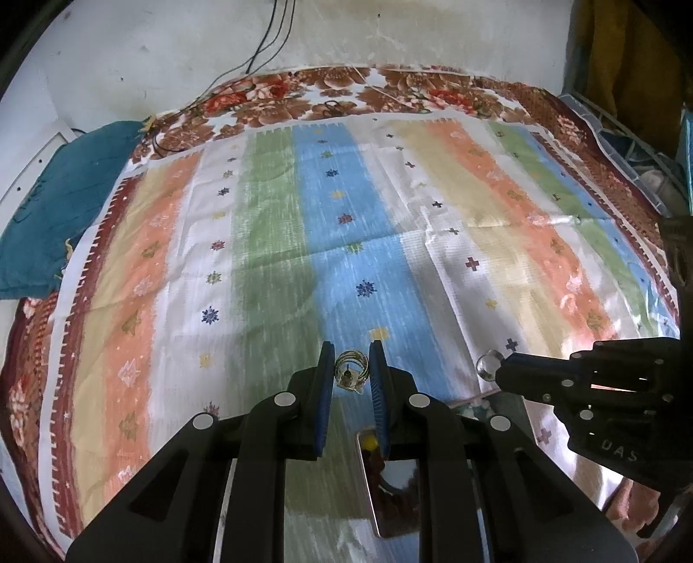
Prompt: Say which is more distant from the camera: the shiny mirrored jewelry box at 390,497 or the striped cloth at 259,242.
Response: striped cloth

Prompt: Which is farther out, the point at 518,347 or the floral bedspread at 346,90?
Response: floral bedspread at 346,90

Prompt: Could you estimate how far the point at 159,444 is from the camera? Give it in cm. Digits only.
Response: 19

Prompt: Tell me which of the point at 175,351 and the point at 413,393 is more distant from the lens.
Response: point at 175,351

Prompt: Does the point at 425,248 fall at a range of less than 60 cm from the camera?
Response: Yes

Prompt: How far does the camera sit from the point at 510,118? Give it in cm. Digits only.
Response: 61

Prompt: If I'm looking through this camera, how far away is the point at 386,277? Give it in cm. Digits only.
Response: 31

